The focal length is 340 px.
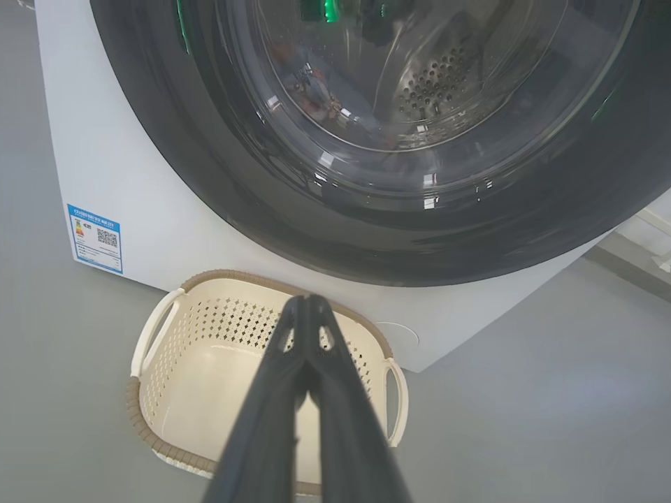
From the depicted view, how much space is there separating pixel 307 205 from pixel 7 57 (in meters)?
0.846

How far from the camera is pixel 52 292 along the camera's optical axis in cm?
44.4

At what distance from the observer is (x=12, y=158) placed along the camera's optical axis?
0.550 meters

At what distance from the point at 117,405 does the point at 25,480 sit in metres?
0.104

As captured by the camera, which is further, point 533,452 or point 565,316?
point 565,316

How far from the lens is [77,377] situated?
393 millimetres

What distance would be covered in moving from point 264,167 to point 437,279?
0.210m

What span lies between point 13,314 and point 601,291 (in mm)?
1504

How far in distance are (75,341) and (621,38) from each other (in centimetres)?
62.5

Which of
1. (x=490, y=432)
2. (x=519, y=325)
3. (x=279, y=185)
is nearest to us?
(x=279, y=185)

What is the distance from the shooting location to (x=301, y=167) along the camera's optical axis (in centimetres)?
31.9

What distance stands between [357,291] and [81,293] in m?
0.392

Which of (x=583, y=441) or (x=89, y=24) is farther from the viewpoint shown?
(x=583, y=441)

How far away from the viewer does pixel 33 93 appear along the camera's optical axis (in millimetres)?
640

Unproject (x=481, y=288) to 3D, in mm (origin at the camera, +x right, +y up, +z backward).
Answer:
(184, -46, -439)

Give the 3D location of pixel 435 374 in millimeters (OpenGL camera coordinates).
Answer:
(181, -223, -631)

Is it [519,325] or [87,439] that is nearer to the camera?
[87,439]

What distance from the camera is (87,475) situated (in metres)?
0.338

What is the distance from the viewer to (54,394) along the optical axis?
0.371 meters

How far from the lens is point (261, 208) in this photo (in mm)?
329

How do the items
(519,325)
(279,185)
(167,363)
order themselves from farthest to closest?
(519,325)
(167,363)
(279,185)

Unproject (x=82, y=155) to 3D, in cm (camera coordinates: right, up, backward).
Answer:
(-26.9, 10.3, -34.0)

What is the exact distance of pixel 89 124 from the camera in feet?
1.034
